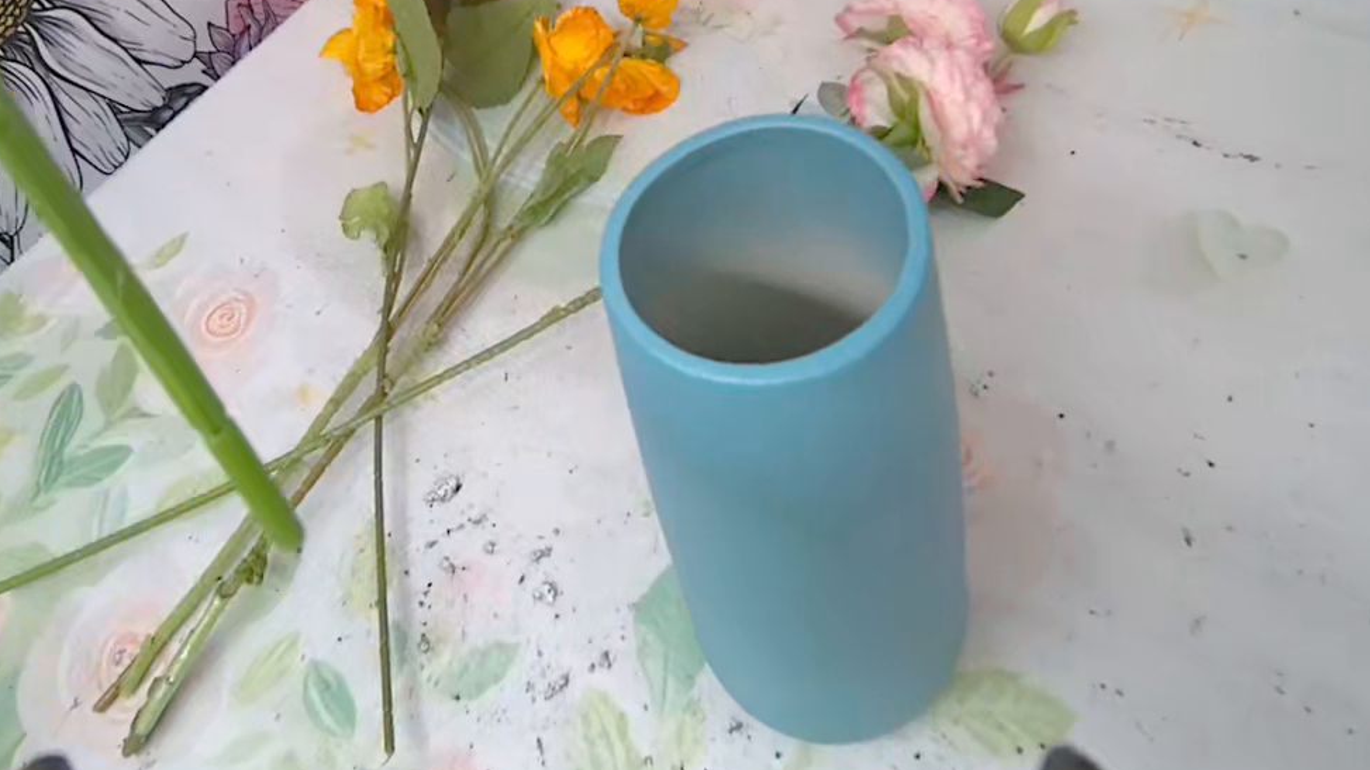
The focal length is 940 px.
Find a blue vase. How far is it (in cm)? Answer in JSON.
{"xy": [770, 254], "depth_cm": 24.1}
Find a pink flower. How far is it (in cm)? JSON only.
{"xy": [921, 0], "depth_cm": 46.1}
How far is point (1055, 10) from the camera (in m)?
0.470
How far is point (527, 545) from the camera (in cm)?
41.5
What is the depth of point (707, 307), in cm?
24.7
